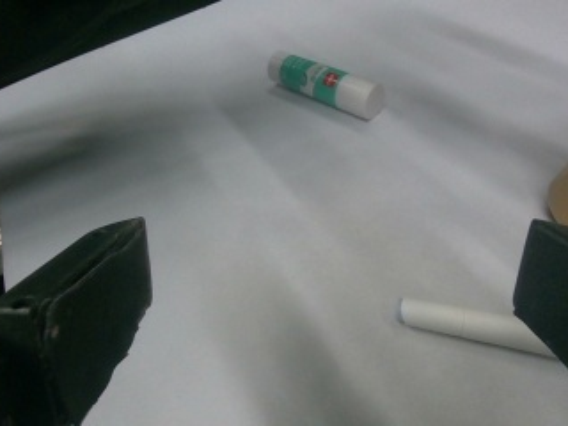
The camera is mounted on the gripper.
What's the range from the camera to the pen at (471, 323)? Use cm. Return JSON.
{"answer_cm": 16.0}

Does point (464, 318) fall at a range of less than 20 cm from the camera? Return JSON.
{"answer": true}

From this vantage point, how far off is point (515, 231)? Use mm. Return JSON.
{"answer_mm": 196}

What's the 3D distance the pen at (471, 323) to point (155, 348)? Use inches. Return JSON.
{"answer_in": 5.8}

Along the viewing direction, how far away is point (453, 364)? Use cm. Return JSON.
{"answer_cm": 16.1}

